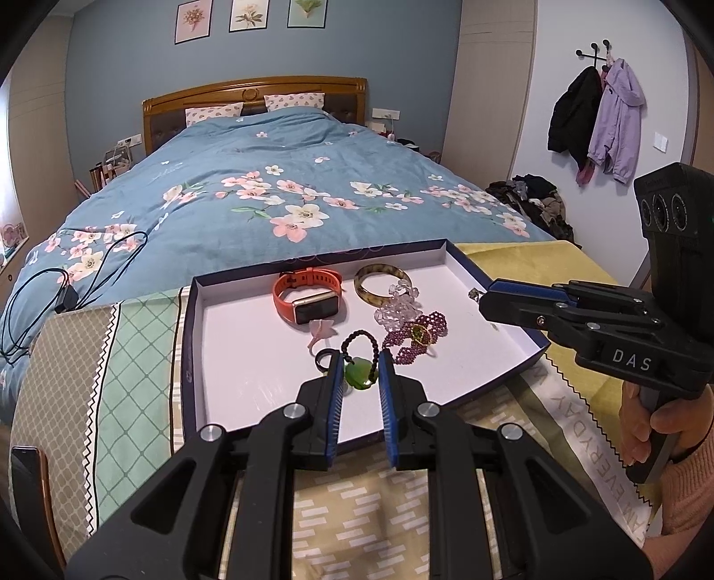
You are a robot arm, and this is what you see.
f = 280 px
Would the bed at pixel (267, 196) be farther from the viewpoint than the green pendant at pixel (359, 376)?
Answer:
Yes.
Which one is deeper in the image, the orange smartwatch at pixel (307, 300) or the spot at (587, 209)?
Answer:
The spot at (587, 209).
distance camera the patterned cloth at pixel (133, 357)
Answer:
7 inches.
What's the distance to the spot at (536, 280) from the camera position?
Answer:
13 inches.
